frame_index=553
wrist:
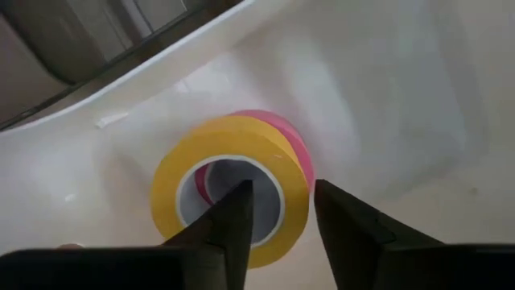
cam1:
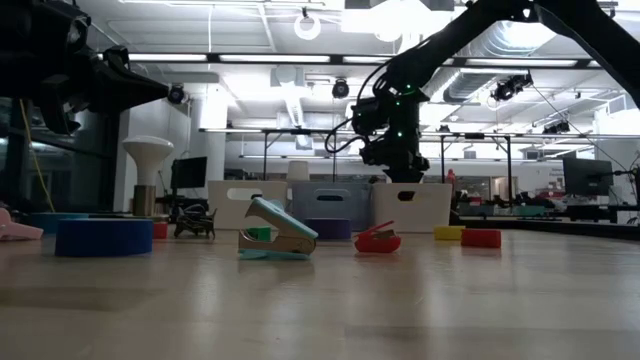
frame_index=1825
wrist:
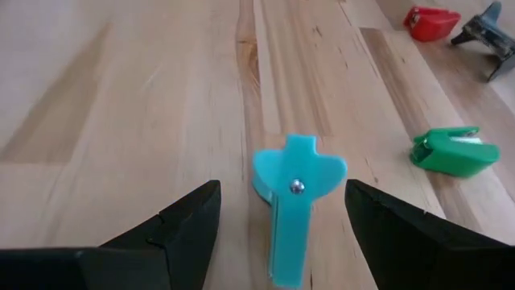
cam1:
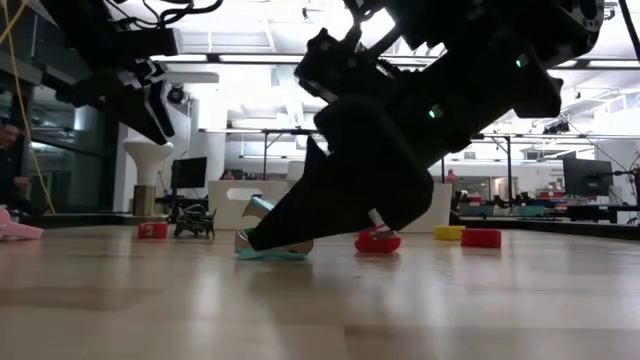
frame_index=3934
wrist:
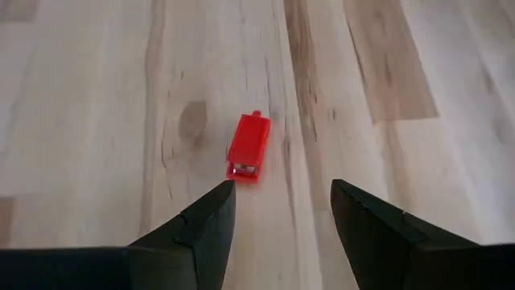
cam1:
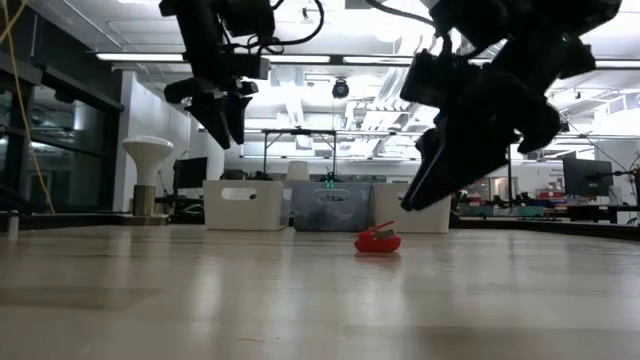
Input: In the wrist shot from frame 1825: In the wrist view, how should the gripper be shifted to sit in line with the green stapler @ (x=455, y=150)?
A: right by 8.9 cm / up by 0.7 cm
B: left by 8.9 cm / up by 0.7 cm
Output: A
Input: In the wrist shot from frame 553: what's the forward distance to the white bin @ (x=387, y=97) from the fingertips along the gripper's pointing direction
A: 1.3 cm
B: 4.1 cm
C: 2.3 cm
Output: B
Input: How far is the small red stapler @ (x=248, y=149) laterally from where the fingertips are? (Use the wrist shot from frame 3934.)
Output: left by 1.8 cm
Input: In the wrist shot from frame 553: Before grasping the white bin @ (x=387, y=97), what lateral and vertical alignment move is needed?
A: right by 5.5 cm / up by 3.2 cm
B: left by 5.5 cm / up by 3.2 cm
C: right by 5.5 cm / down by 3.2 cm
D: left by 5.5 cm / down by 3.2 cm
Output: A
